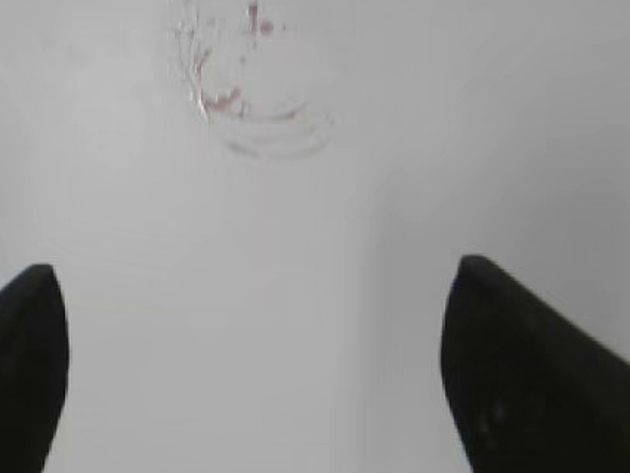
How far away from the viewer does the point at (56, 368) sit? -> Estimated at 12 cm.
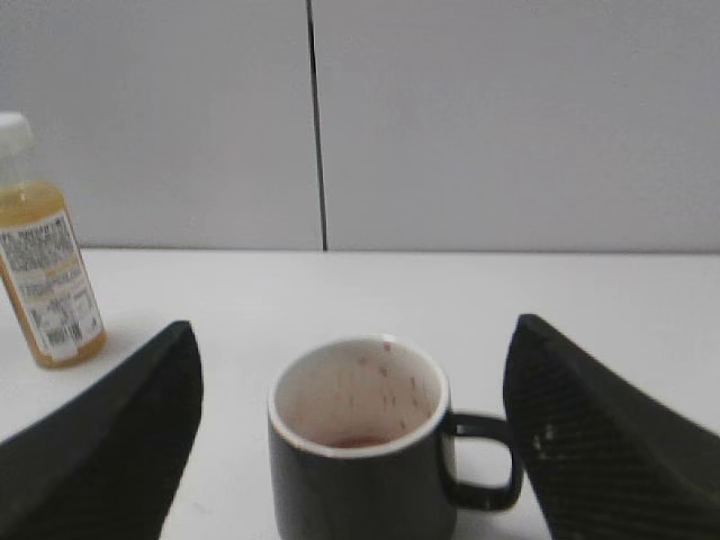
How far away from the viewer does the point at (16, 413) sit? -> Estimated at 36 cm.
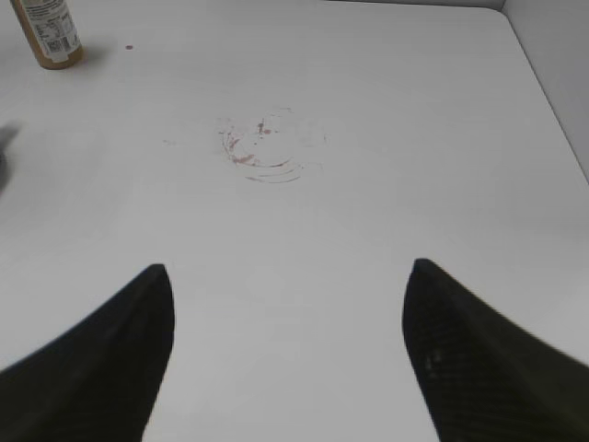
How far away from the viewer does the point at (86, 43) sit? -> Estimated at 54 cm.
